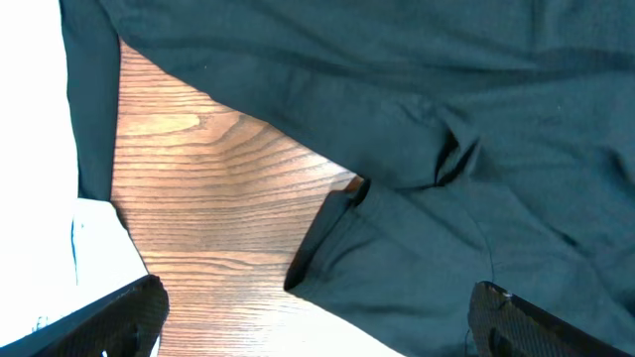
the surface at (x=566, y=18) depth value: 25.8 centimetres
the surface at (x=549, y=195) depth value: 27.9 centimetres
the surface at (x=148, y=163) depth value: 28.1 centimetres
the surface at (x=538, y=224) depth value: 28.2 centimetres
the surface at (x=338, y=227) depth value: 28.6 centimetres
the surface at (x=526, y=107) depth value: 26.8 centimetres
